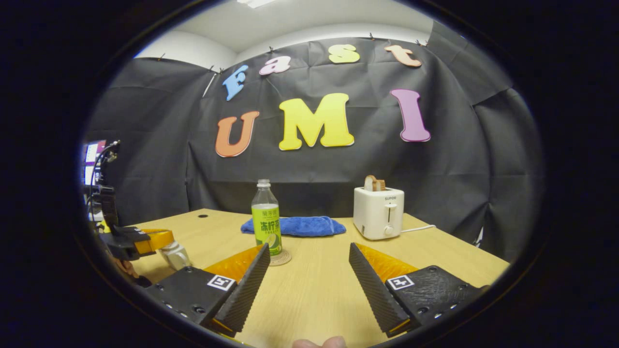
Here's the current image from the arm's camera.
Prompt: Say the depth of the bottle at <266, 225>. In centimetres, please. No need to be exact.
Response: approx. 31cm

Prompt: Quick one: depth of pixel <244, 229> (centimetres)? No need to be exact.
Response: approx. 48cm

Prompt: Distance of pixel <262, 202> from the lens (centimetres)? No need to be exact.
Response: approx. 32cm

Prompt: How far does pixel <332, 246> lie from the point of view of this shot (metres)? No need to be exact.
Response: approx. 0.40m

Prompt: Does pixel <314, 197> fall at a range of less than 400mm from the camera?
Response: no

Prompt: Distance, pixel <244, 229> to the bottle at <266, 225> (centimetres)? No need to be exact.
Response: approx. 24cm

